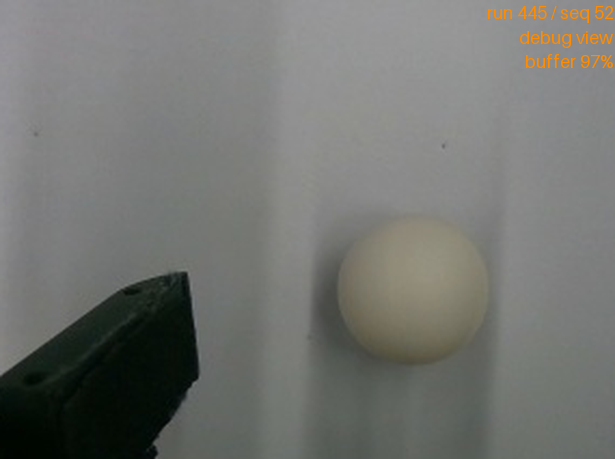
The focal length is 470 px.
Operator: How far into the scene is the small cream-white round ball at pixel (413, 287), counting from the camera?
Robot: About 114 mm from the camera.
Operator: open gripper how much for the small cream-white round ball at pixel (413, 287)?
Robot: That'd be about 40 mm.
